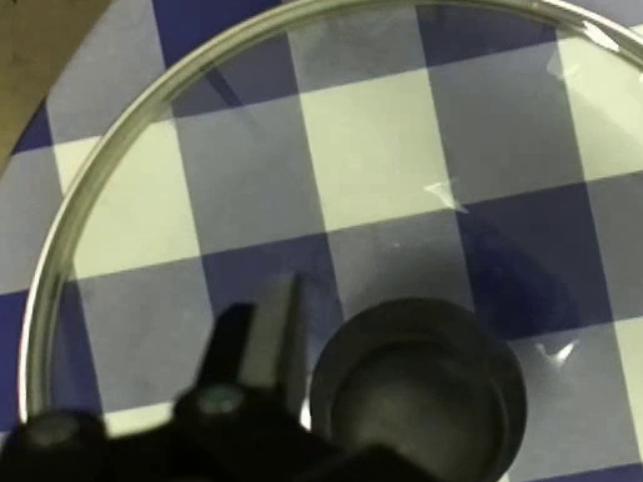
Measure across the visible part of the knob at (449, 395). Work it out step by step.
Actual size: about 5.8 cm
Endpoints: (326, 346), (525, 426)
Apparent size = sqrt((525 - 326)^2 + (426 - 346)^2) = 214 px
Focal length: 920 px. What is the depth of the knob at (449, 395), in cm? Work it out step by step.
Distance = focal length * actual size / apparent size = 920 * 5.8 / 214 = 24.9 cm
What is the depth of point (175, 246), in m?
0.292
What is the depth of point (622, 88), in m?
0.280
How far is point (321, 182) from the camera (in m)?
0.288
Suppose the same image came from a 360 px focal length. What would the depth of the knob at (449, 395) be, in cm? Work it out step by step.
Distance = focal length * actual size / apparent size = 360 * 5.8 / 214 = 9.8 cm
